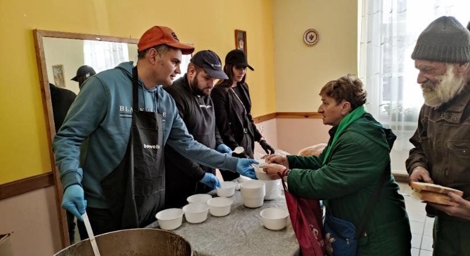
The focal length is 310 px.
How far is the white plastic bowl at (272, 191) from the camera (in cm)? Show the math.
Edges: (271, 179), (271, 200)
Real size ≈ 11.7 cm
Size in pixels = 200 - 179 = 21 px
Distance = focal length · real size / size in pixels = 310 · 11.7 / 21 = 172.7 cm
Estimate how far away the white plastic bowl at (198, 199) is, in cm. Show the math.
Edges: (186, 199), (212, 198)
Real size ≈ 14.4 cm
Size in pixels = √((212 - 186)² + (199 - 198)²) = 26 px
Distance = focal length · real size / size in pixels = 310 · 14.4 / 26 = 171.7 cm
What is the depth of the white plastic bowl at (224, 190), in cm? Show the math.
Edges: (215, 190), (235, 190)
Real size ≈ 12.1 cm
Size in pixels = 235 - 215 = 20 px
Distance = focal length · real size / size in pixels = 310 · 12.1 / 20 = 187.6 cm
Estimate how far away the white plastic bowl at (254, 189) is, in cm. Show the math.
Edges: (240, 189), (265, 189)
Real size ≈ 13.5 cm
Size in pixels = 265 - 240 = 25 px
Distance = focal length · real size / size in pixels = 310 · 13.5 / 25 = 167.4 cm
